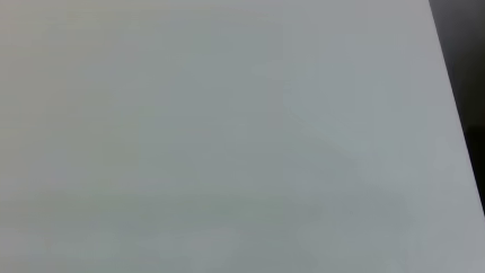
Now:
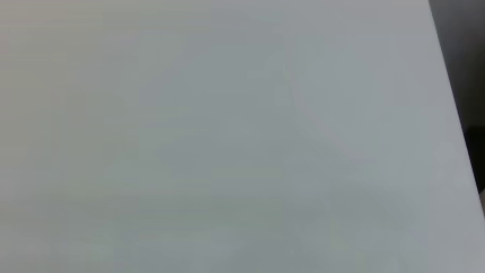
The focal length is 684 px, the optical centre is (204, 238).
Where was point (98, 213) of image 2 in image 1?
[99, 214]
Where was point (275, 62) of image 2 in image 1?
[276, 62]
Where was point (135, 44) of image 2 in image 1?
[136, 44]
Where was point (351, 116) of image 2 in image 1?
[351, 116]
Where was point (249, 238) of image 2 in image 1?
[250, 238]
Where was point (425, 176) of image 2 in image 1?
[426, 176]
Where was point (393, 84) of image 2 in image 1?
[393, 84]
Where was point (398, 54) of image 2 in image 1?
[398, 54]
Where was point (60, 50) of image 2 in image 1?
[60, 50]
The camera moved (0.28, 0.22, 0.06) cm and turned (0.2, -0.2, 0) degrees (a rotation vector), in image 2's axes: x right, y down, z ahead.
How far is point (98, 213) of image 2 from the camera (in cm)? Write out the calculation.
Match in image 1: (99, 214)
Lens distortion: small
Corrected for the turn = (99, 214) rotated by (-0.2, 0.2, 0) degrees = (101, 216)
Parallax in x = 101 - 98 = 3 px, too small to triangulate
Depth by eye ≈ 53.4 cm
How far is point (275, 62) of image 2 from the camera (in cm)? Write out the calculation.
Match in image 1: (276, 62)
Lens distortion: small
Corrected for the turn = (276, 62) rotated by (-0.2, 0.2, 0) degrees = (278, 64)
Parallax in x = 278 - 275 = 3 px, too small to triangulate
Depth by eye ≈ 60.7 cm
